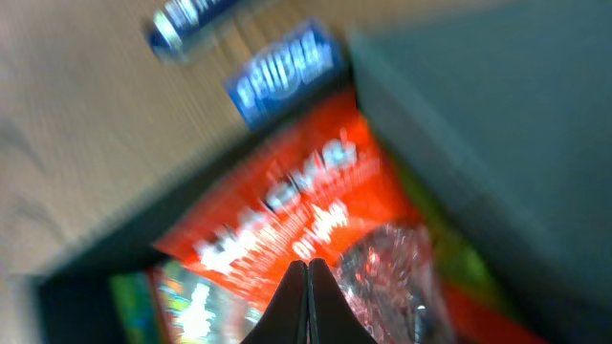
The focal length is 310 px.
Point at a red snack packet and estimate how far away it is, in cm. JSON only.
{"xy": [311, 192], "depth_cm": 13.5}
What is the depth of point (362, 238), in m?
0.121
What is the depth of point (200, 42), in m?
0.257
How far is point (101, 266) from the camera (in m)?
0.152
